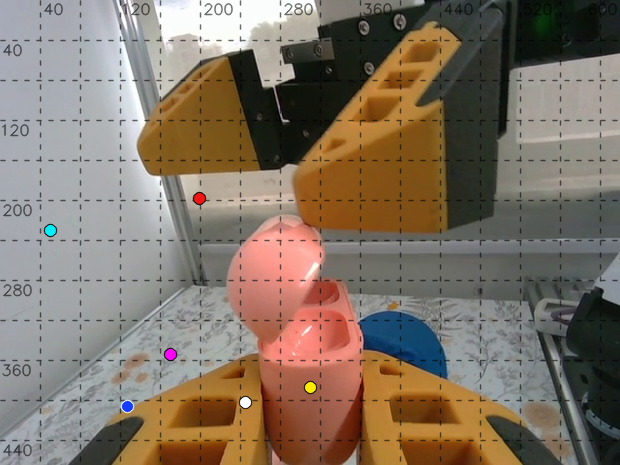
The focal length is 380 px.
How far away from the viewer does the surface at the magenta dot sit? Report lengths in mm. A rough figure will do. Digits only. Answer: 659
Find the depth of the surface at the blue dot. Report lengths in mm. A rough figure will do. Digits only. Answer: 552
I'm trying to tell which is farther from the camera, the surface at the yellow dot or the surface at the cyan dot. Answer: surface at the cyan dot
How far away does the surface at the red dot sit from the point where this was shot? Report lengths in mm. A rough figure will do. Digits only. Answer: 946
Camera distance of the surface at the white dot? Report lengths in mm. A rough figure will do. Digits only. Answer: 70
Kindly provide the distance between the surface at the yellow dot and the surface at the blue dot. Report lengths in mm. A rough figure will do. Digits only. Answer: 591
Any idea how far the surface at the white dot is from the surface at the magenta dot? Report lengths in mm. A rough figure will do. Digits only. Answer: 655
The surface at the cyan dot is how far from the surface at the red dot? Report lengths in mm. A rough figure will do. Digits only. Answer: 352
